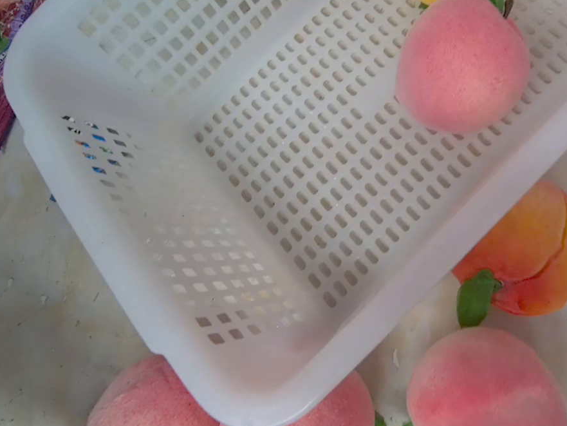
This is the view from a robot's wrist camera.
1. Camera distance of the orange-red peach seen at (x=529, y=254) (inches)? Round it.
7
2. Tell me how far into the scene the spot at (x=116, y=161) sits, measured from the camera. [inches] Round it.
11
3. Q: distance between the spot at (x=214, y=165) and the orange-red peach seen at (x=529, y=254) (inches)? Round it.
9
